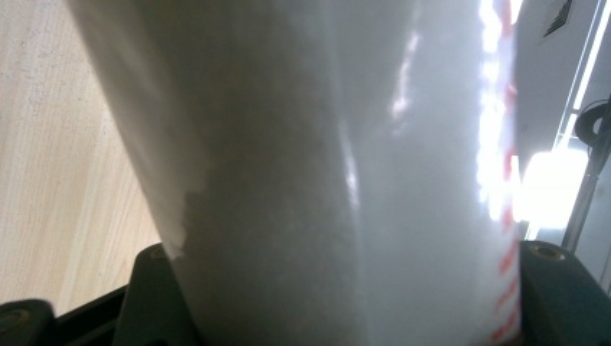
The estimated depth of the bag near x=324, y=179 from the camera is 5.0 cm.
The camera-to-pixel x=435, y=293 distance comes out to 6.0 cm.
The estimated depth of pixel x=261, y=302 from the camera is 5.7 cm.
